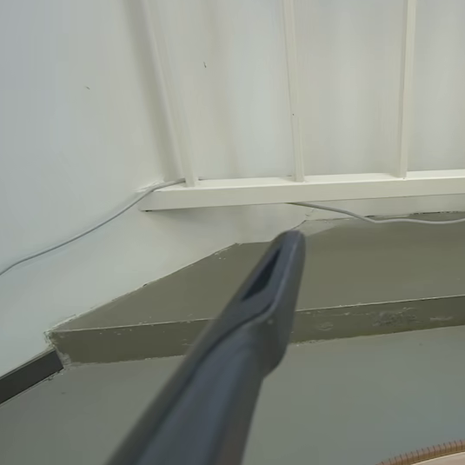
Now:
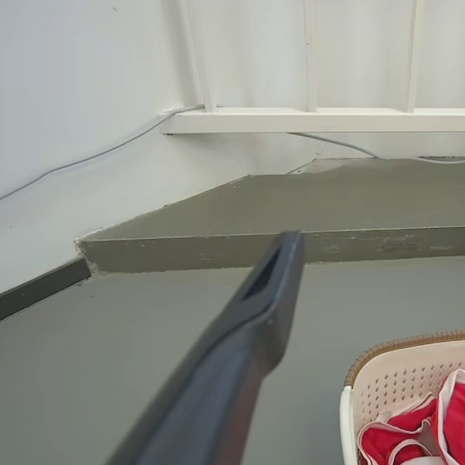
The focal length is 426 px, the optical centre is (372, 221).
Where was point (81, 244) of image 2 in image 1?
[51, 335]
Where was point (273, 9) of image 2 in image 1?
[257, 75]
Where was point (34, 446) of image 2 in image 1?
out of view
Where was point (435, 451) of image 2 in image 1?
out of view
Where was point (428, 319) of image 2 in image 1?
[432, 405]
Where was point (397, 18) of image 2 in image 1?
[385, 78]
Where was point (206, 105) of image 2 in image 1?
[187, 179]
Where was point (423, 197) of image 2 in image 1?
[420, 262]
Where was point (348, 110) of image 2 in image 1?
[337, 177]
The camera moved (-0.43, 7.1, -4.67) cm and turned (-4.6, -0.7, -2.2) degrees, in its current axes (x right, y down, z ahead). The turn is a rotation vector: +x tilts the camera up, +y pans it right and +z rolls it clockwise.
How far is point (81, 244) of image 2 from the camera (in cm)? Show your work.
In image 1: (51, 335)
Lens distortion: too large to triangulate
Depth by eye ≈ 76.2 cm
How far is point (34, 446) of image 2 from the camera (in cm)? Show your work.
In image 1: out of view, so can't triangulate
Depth by eye ≈ 52.6 cm
